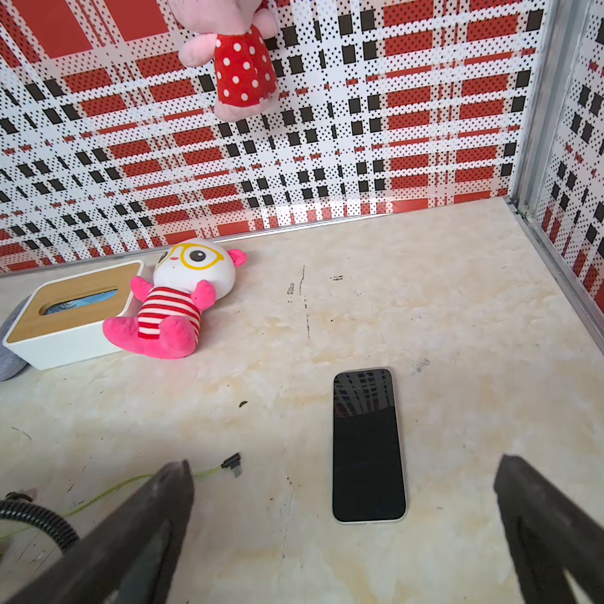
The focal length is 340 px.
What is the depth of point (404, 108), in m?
0.547
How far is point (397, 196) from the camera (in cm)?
65.1
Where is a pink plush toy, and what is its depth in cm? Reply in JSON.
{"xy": [193, 278], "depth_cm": 47.8}
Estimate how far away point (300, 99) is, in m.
0.538
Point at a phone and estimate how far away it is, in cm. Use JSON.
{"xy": [368, 462], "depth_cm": 34.3}
